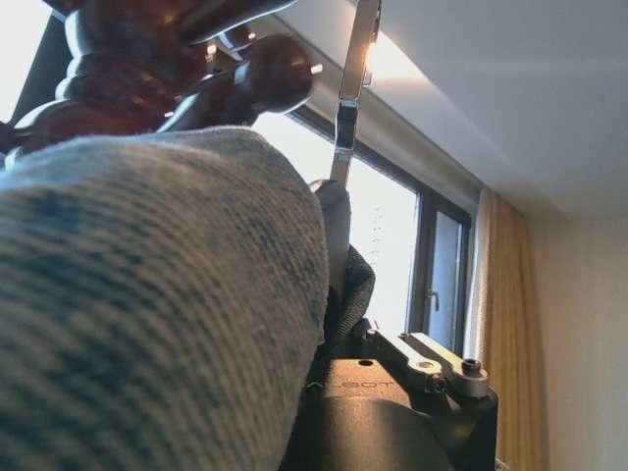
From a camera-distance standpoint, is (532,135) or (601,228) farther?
(601,228)

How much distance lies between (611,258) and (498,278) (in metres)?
0.72

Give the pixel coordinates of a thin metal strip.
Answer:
(350,88)

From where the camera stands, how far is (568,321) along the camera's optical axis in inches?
96.53

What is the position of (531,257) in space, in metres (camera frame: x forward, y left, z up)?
(2.693, -1.544, -0.141)

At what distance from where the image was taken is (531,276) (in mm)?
2637

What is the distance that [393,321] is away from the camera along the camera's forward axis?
2242 millimetres

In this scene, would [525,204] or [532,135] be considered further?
[525,204]

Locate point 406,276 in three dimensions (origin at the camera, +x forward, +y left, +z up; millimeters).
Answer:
(2368, -583, -238)

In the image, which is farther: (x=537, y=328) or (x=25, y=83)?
(x=537, y=328)

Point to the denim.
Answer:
(148, 295)

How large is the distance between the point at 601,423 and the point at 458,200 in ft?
5.12

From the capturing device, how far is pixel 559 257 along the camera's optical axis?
2596 mm

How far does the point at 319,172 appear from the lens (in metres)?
1.91

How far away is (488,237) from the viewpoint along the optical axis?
7.965 ft

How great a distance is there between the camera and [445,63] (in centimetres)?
135.1

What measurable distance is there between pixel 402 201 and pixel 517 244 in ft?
2.94

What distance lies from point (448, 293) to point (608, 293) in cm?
93.2

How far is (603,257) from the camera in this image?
2.42m
